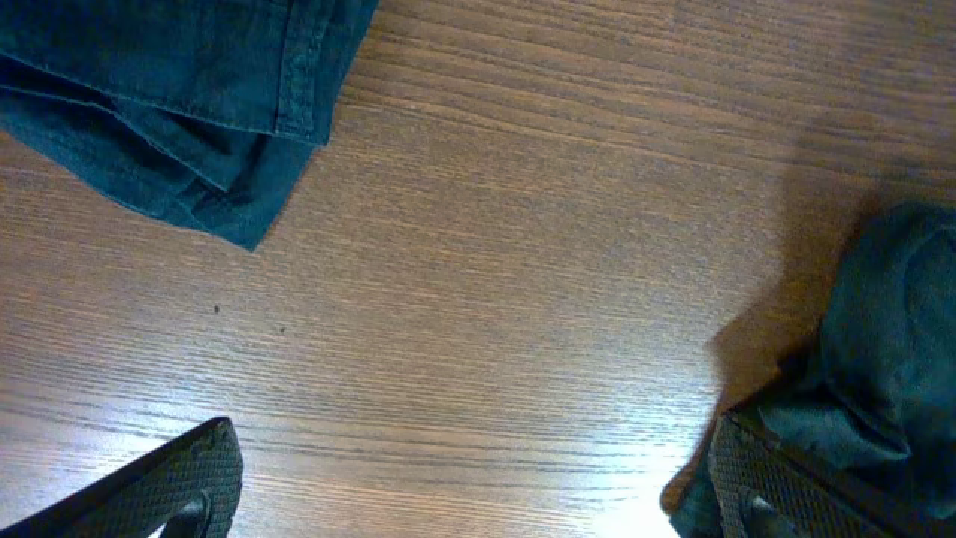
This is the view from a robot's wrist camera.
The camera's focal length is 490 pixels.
Q: Which side of centre, right or left, is the only one the part of the dark cloth @ 864,413 is absent from?
A: left
Q: Say someone nudges the dark cloth @ 864,413 straight away from the middle of the picture. Would it slide left or right?
A: right
